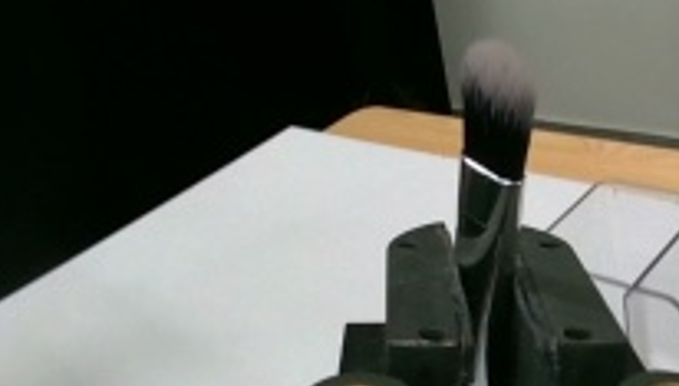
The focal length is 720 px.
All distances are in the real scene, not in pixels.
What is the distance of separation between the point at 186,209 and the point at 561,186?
0.32m

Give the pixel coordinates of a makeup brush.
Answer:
[479,242]

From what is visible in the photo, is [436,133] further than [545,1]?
No

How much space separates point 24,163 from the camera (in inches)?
51.03

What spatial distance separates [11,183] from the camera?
4.222 feet

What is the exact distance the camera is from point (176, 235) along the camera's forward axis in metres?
0.60

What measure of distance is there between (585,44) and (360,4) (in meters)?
0.52

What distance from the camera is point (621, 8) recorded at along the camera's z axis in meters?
1.51

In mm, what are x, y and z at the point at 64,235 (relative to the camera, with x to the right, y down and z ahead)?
(-502, 81, 1370)

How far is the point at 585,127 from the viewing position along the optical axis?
5.677 ft

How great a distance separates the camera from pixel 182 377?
0.43 m

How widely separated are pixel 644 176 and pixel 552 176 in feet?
0.23

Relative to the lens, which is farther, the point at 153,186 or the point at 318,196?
the point at 153,186

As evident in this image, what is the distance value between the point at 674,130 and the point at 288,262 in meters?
1.33

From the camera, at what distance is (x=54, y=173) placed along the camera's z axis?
133.6cm

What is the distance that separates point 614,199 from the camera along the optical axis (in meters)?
0.29

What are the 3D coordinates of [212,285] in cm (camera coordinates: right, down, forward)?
(-8.7, 6.5, 51.0)

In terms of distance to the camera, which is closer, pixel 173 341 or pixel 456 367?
pixel 456 367
